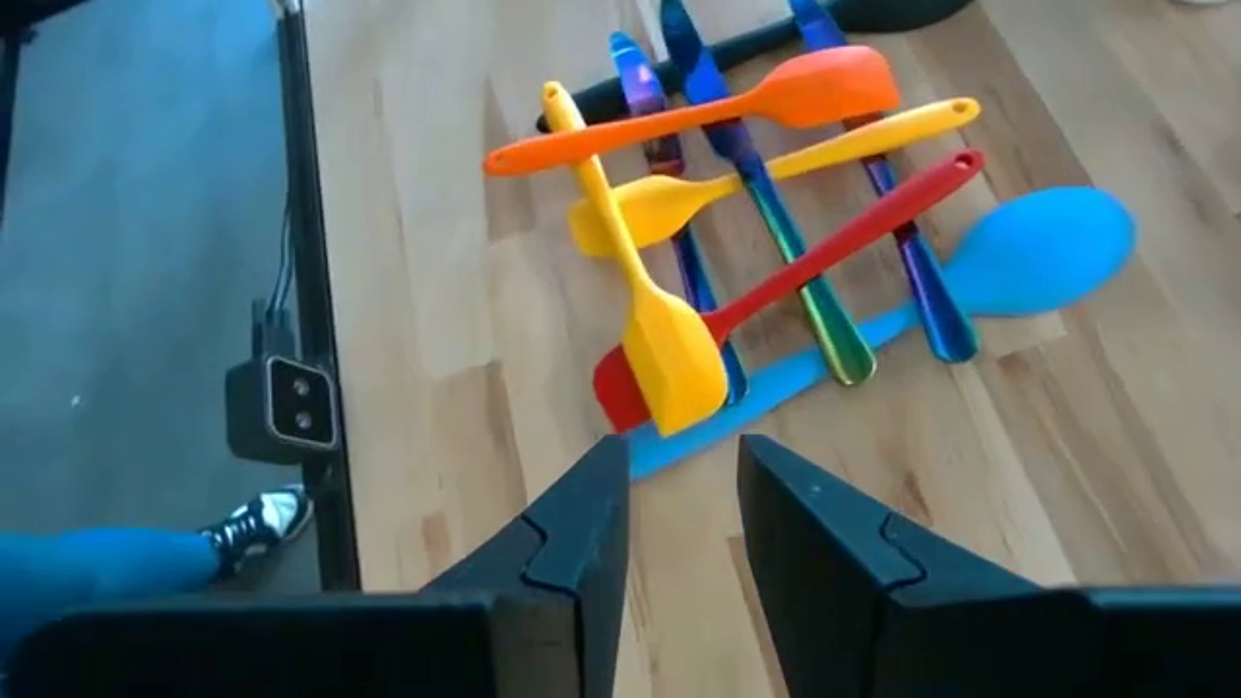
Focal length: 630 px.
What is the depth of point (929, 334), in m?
0.284
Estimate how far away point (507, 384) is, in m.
0.332
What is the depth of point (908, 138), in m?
0.305
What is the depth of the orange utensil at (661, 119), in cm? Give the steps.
Real size ≈ 20.4 cm
Edges: (489, 154), (890, 73)
Size in pixels = √((890 − 489)² + (154 − 73)²) = 409 px
Distance from the camera = focal length × real size ÷ size in pixels = 630 × 20.4 ÷ 409 = 31.4 cm
